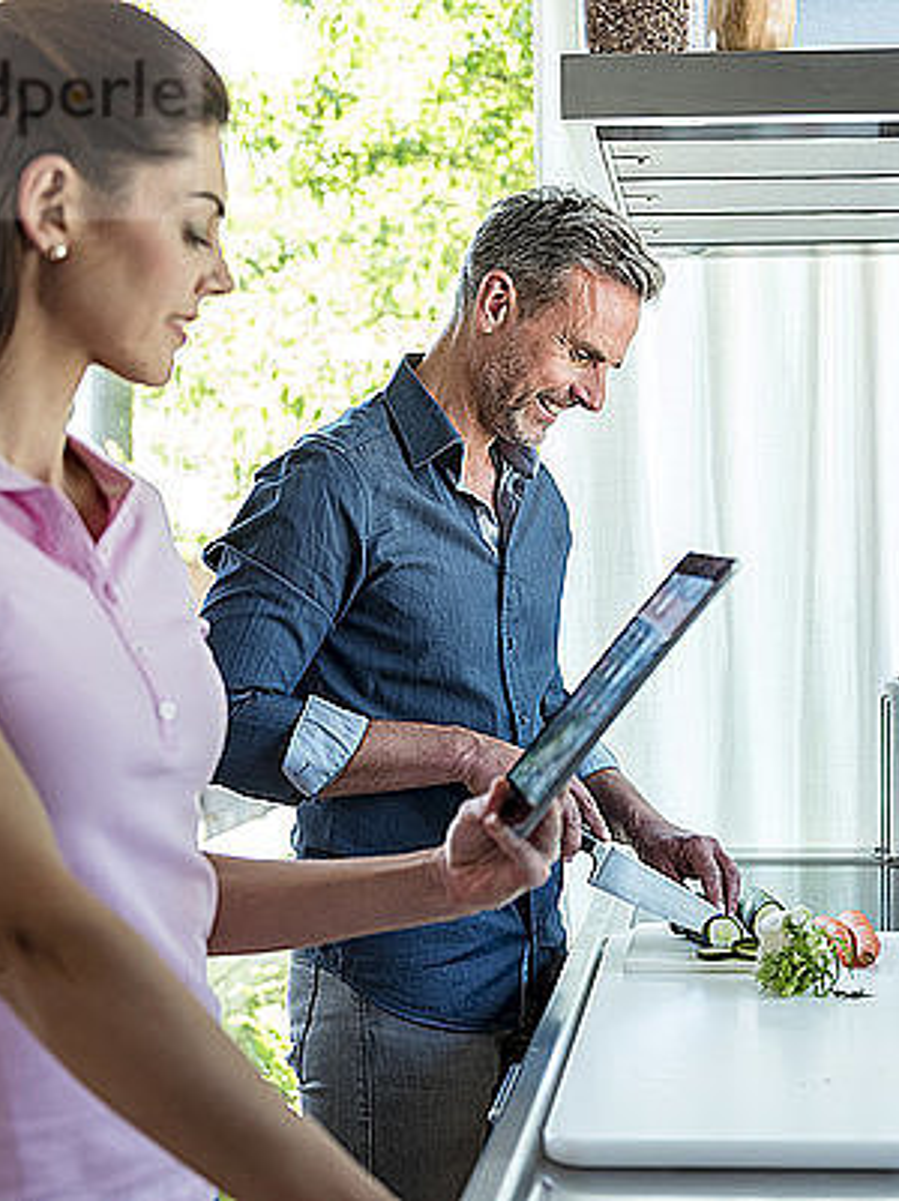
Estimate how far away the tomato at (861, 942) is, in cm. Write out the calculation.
Edge pixels: (855, 910), (871, 967)
True size ≈ 5.0 cm
Size in pixels = √((871 - 855)² + (967 - 910)²) = 59 px
Focal length ≈ 1990 px
Distance = focal length · true size / size in pixels = 1990 · 5.0 / 59 = 168.6 cm
